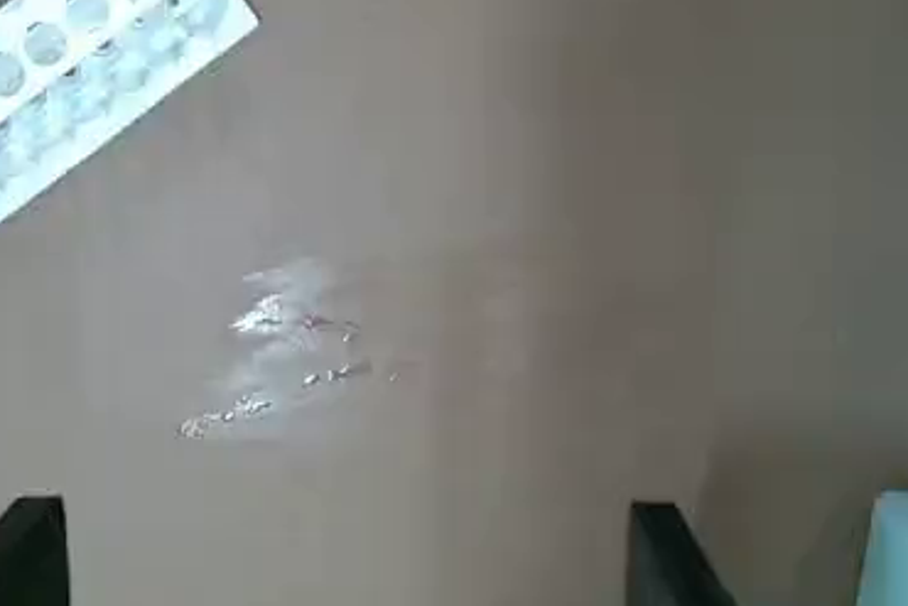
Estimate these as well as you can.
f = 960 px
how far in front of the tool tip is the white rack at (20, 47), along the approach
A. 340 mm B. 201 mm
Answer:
A
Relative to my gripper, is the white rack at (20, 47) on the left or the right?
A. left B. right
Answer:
A
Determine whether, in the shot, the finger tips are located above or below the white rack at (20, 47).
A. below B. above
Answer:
A
